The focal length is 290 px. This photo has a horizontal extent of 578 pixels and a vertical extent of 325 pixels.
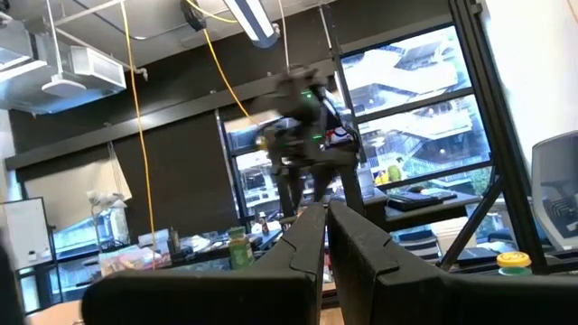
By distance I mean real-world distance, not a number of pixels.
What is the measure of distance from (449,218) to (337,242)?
3.875 ft

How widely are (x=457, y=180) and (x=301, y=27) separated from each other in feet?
7.971

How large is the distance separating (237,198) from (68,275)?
90.26 inches

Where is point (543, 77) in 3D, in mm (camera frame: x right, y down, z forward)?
(2266, -800, 2603)

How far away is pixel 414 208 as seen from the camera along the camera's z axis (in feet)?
3.822

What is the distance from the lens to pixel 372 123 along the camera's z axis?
10.896 feet

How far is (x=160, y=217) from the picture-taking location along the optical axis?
131.70 inches

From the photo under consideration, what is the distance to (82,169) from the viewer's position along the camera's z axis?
3545 millimetres

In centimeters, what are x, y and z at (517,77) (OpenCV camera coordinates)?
(222.1, -87.1, 283.5)

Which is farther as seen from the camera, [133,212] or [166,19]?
[133,212]

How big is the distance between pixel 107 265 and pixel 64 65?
2.132m

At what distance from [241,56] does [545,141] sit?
2.883 m

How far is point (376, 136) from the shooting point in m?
3.318

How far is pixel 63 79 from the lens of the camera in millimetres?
2921

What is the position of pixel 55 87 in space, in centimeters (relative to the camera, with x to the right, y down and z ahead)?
(-240.3, -80.3, 294.3)

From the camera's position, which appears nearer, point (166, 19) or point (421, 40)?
point (166, 19)

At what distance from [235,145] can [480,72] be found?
2.833 metres

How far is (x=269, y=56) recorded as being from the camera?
332.0cm

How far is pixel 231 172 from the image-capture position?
3.291 meters

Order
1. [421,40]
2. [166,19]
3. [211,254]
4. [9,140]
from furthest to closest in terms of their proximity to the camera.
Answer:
[9,140], [421,40], [166,19], [211,254]

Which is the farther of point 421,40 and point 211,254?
point 421,40

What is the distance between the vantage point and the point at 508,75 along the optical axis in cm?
293.5

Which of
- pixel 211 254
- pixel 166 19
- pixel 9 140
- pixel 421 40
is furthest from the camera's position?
pixel 9 140
